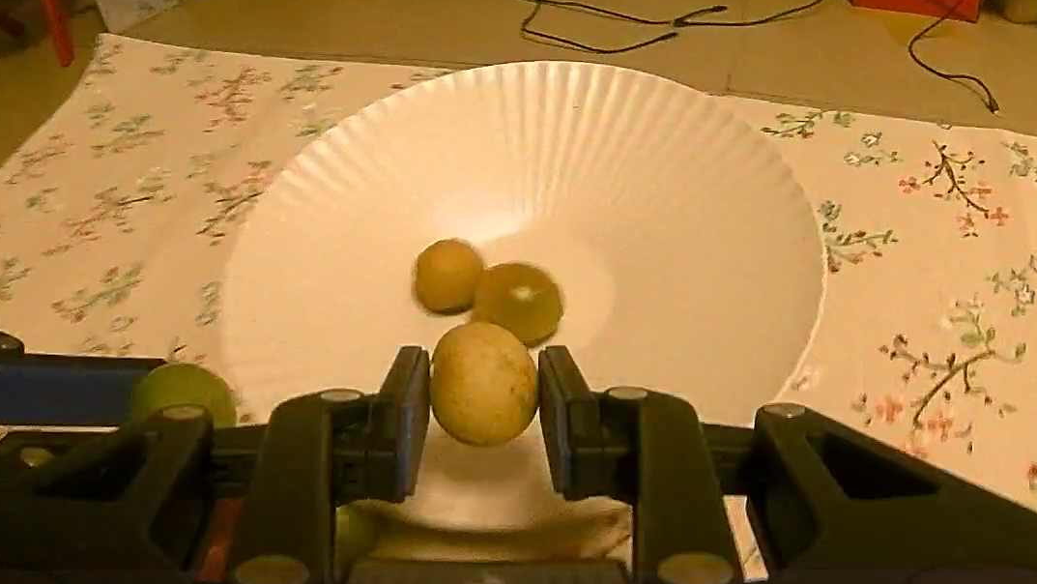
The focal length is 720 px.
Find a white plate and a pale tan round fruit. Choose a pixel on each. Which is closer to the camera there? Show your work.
White plate: pixel (673, 227), depth ≈ 26.8 cm
Pale tan round fruit: pixel (485, 371), depth ≈ 14.2 cm
Comparison: 14.2 < 26.8
Answer: pale tan round fruit
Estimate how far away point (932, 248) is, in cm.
25.2
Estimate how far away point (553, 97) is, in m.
0.311
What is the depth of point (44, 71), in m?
1.346
